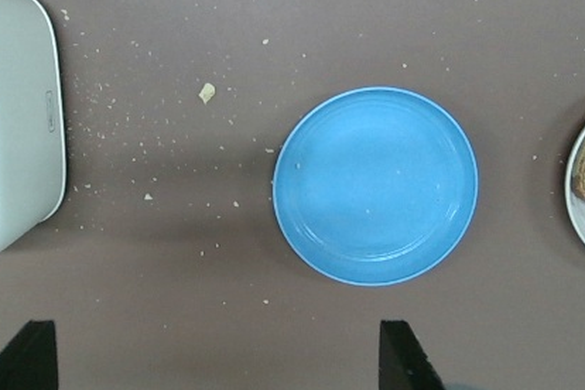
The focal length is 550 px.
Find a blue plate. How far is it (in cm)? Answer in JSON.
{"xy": [373, 185], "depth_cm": 54.7}
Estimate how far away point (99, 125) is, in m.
0.54
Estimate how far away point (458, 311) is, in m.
0.57
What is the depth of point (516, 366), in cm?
58.3
